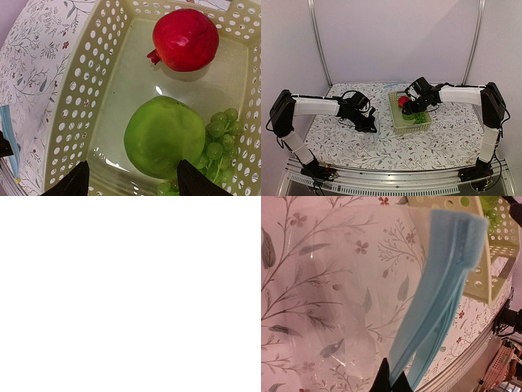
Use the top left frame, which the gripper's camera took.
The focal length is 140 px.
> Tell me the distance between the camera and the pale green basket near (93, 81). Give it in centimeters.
16.5 cm.
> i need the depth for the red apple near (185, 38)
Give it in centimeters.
10.8 cm.
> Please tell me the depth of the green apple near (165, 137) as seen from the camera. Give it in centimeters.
9.6 cm.
